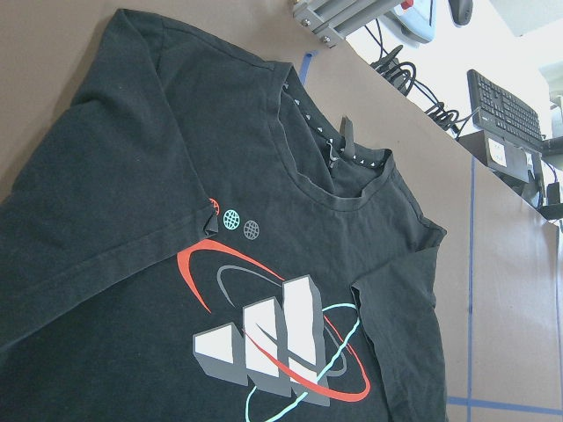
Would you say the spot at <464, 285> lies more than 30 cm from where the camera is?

yep

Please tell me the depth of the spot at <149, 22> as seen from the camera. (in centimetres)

33.6 cm

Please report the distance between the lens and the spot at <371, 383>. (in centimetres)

44.6 cm

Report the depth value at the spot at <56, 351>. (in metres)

0.260 m

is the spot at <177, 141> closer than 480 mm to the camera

yep

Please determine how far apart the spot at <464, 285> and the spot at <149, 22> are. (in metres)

0.552 m

